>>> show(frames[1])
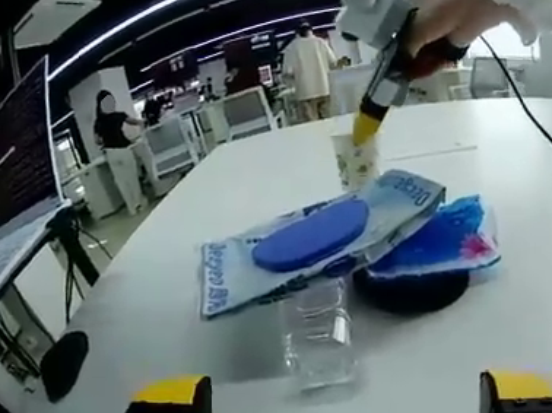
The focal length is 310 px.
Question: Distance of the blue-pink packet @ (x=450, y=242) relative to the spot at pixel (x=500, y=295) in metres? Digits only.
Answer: 0.072

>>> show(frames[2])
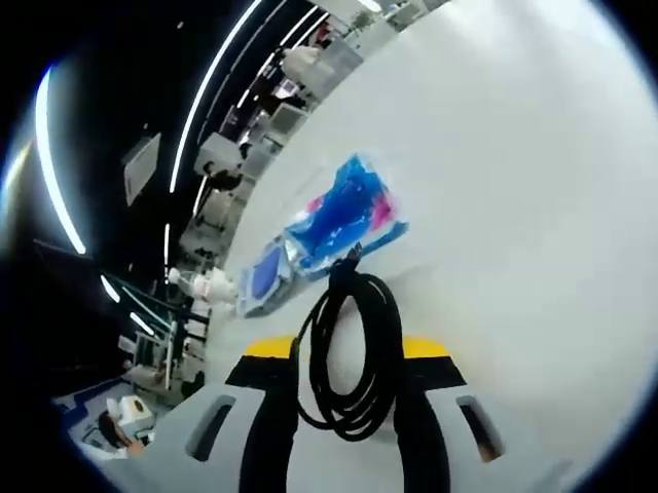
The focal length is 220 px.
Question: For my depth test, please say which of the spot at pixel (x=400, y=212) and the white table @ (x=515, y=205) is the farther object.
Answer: spot at pixel (x=400, y=212)

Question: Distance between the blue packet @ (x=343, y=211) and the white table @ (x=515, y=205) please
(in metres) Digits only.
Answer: 0.145

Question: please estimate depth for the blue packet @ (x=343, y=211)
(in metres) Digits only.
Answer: 0.201

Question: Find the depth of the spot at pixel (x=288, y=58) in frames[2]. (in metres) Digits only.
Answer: 1.761

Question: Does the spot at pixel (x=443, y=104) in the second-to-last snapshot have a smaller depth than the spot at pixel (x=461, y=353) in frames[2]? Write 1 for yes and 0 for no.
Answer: 0

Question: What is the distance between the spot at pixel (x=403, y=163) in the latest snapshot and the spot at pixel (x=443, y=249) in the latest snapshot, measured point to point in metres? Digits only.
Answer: 0.102

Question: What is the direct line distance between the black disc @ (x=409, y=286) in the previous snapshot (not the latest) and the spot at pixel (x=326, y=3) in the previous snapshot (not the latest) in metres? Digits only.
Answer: 6.246

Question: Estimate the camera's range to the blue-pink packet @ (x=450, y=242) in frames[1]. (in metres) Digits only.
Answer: 0.259

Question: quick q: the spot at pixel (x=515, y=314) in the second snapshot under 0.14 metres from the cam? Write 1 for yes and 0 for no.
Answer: 1

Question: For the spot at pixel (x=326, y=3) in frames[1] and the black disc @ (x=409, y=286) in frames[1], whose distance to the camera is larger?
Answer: spot at pixel (x=326, y=3) in frames[1]

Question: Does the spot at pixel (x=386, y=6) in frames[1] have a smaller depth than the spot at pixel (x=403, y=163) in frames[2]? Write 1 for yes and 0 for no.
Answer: 0

